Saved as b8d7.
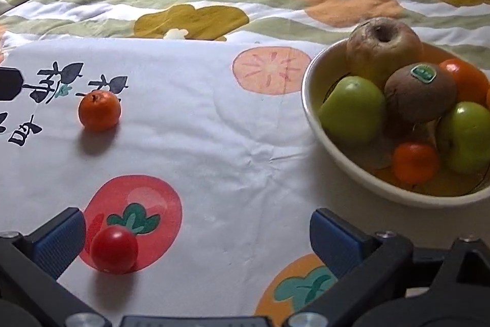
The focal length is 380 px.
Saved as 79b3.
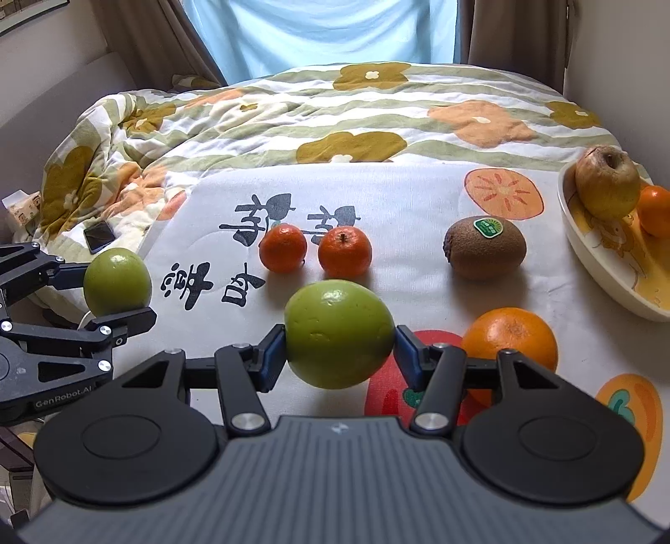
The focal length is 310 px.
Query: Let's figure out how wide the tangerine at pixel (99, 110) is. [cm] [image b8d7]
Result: 3.8 centimeters
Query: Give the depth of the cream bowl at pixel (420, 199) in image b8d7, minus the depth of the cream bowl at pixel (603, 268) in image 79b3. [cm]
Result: 4.9 centimeters
